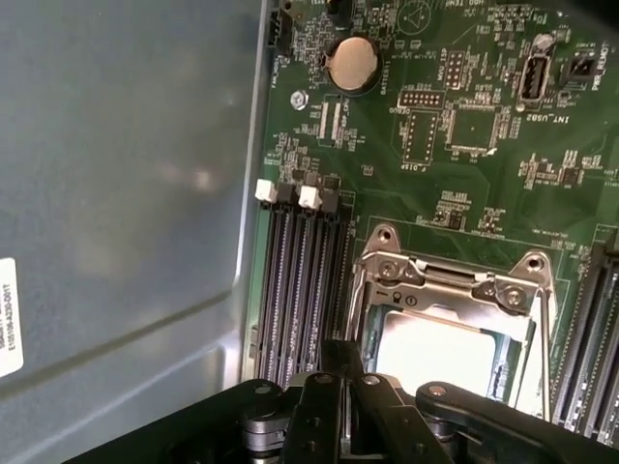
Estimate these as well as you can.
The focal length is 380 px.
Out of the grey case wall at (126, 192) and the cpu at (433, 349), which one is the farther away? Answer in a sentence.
It's the cpu.
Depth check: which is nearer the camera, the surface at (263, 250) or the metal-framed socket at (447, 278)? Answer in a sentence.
It looks like the metal-framed socket at (447, 278) is nearer.
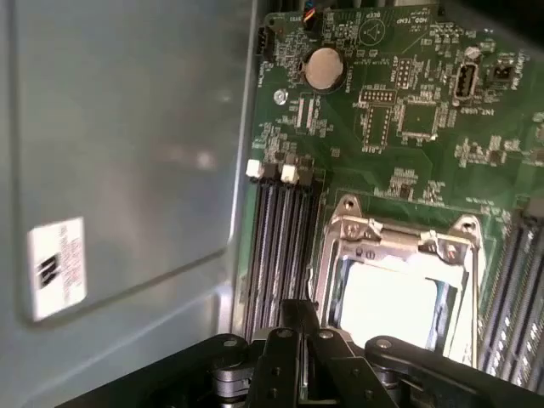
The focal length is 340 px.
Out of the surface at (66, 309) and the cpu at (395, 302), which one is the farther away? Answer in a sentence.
It's the cpu at (395, 302).
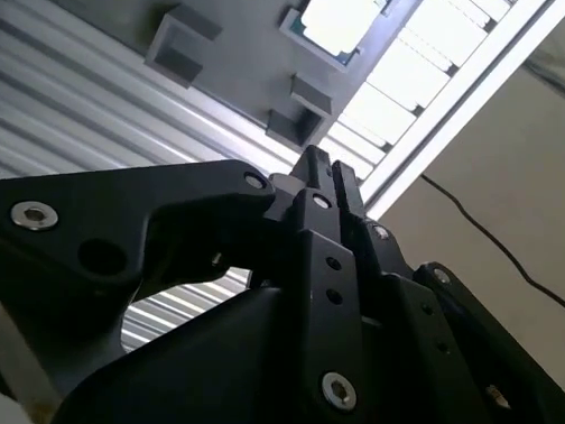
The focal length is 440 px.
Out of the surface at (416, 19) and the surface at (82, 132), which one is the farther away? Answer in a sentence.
It's the surface at (82, 132).
